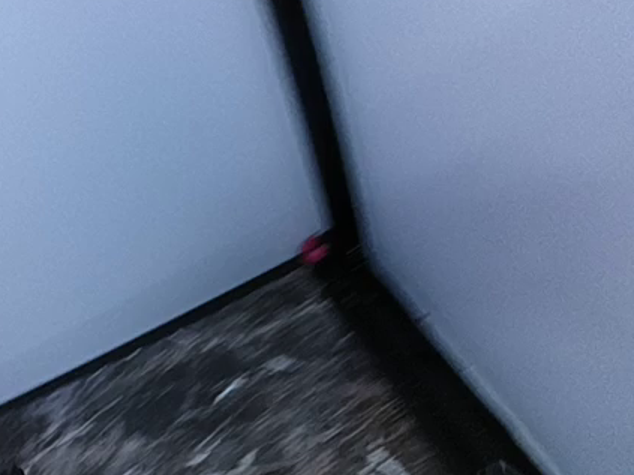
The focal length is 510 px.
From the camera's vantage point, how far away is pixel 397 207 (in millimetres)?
371

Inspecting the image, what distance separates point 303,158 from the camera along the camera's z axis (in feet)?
1.58

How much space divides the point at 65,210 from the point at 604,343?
1.336 feet

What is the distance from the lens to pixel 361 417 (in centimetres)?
38.0

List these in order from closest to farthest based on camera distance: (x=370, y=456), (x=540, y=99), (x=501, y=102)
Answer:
(x=540, y=99), (x=501, y=102), (x=370, y=456)

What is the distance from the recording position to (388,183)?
1.199 feet

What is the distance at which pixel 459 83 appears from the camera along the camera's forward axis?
24.1 cm

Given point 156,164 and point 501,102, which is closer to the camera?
point 501,102

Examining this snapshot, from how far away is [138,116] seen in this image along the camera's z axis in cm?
39.8

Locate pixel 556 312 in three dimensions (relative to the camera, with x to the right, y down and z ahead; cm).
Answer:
(12.6, 3.8, 24.8)

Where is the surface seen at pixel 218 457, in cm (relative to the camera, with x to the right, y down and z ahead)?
(-7.5, 17.5, 37.6)

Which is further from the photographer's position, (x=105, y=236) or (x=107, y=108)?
(x=105, y=236)

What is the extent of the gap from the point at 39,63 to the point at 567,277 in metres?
0.38

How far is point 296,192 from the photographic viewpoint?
20.29 inches

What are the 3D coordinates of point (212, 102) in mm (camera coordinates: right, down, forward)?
(-89, -117, 427)

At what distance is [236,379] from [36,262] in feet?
0.68

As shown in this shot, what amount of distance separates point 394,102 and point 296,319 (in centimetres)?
23.4

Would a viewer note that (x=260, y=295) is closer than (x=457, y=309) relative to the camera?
No

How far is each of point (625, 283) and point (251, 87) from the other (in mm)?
343

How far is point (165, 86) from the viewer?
398 millimetres

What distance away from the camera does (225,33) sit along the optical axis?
39.8 cm

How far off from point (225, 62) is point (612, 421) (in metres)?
0.38

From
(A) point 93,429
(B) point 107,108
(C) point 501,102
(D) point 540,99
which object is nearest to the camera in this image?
(D) point 540,99
